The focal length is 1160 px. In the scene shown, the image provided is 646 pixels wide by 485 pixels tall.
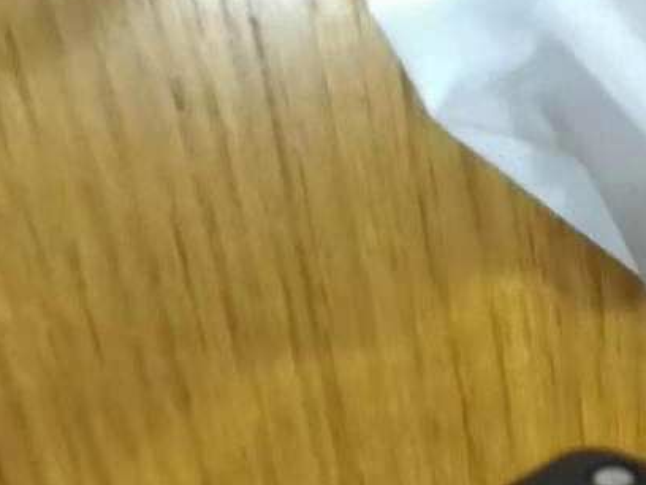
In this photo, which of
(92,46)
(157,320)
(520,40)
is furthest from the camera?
(157,320)

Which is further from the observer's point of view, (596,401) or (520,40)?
(596,401)

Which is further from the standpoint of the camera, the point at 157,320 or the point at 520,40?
the point at 157,320

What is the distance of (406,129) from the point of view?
0.229 meters

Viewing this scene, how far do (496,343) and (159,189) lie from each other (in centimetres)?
7.5

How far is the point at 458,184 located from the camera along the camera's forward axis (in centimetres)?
23.2

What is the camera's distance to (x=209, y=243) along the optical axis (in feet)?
0.802

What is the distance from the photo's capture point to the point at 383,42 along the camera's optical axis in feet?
0.731

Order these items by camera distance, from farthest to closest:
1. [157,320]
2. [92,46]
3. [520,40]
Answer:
[157,320] > [92,46] > [520,40]

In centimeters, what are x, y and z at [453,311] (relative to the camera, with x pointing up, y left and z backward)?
(-1.4, -2.7, -24.2)

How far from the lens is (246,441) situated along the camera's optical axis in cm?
26.2

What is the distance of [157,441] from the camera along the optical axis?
26.5cm

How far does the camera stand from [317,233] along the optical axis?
24.0 cm

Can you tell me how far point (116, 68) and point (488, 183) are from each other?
74 mm

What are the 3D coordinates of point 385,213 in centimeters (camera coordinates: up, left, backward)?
(0.6, -1.3, -23.6)

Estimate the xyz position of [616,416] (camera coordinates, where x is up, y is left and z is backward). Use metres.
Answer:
(-0.038, -0.064, -0.247)

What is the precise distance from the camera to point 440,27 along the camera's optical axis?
215 millimetres

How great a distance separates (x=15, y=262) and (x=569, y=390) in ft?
0.383

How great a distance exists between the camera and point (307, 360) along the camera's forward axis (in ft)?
0.826

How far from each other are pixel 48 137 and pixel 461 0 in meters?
0.085

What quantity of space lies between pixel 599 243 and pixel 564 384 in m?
0.037
